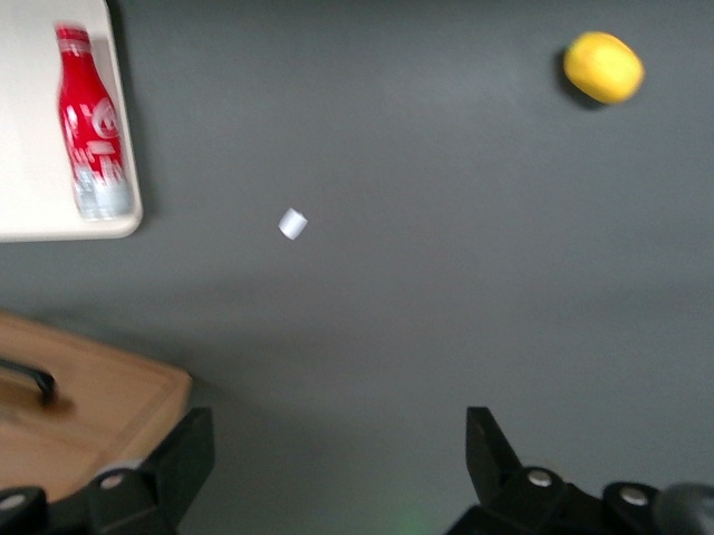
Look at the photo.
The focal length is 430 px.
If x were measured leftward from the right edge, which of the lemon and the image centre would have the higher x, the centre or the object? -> the centre
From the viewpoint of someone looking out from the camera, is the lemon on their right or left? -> right
